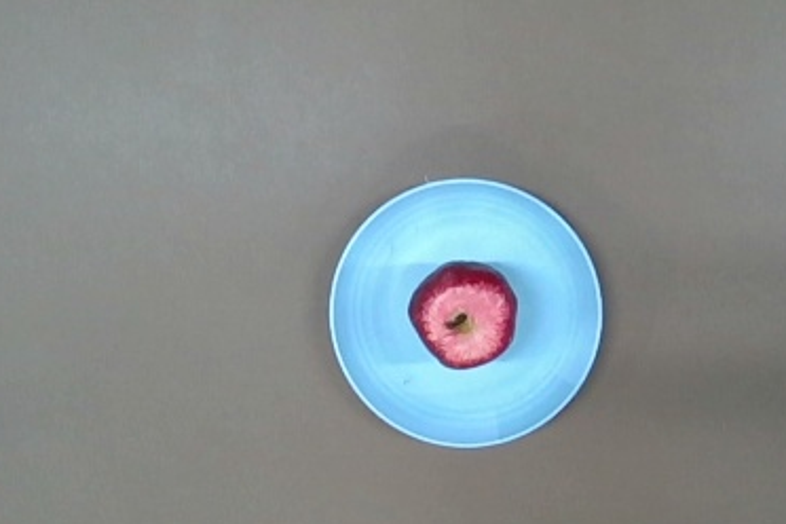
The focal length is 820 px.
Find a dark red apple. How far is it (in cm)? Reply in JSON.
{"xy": [461, 309], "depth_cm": 53.5}
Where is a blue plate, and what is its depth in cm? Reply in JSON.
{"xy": [442, 220], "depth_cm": 60.4}
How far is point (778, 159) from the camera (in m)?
0.603
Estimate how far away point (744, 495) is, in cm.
64.1
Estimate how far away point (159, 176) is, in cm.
60.9
